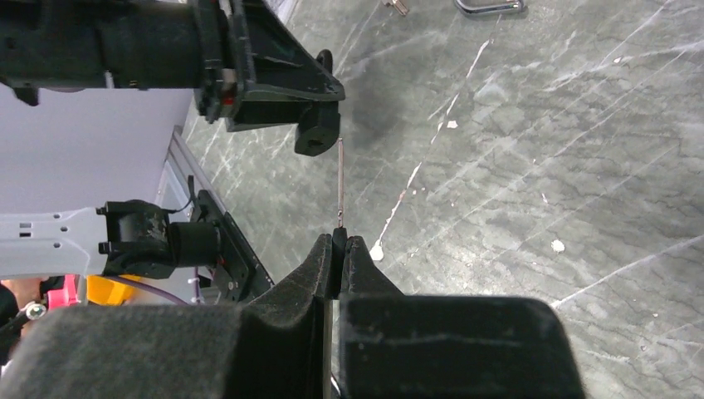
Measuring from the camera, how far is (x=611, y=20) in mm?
203

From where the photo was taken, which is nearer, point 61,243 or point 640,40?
point 640,40

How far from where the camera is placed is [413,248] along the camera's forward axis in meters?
0.290

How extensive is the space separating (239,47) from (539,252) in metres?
0.226

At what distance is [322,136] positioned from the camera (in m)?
0.288

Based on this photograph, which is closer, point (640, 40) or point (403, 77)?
point (640, 40)

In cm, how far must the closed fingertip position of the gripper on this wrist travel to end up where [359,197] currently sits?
18.8

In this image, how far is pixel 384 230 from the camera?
1.022 feet

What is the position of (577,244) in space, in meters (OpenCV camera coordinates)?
(0.128, 0.027, 0.209)

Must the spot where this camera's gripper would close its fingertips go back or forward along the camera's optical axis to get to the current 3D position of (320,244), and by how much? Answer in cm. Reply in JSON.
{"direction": "back", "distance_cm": 2.1}

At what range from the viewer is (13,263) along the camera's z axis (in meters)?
0.351

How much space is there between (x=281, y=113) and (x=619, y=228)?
25.5 cm

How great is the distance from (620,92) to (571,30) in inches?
1.98

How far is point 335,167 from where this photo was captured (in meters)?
0.361

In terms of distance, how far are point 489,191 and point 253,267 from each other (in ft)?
1.050

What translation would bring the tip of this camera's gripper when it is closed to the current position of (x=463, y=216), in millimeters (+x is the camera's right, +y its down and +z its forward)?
(82, -5, 112)

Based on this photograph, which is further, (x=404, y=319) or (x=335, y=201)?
(x=335, y=201)

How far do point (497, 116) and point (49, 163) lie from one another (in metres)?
0.706

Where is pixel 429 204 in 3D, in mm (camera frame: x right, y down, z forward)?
(56, 5, 282)

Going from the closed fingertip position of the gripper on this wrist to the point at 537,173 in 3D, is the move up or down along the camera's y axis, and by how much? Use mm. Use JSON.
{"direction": "up", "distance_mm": 34}

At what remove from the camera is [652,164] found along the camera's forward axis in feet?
0.614

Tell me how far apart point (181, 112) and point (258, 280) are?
408 mm

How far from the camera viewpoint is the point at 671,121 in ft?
0.600

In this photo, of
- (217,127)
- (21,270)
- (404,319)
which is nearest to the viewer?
(404,319)

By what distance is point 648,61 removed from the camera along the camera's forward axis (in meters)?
0.191

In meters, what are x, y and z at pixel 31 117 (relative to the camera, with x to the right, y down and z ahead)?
(-0.504, -0.124, 0.550)

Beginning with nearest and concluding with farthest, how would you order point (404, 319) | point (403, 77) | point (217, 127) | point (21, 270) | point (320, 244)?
point (404, 319) < point (320, 244) < point (403, 77) < point (21, 270) < point (217, 127)
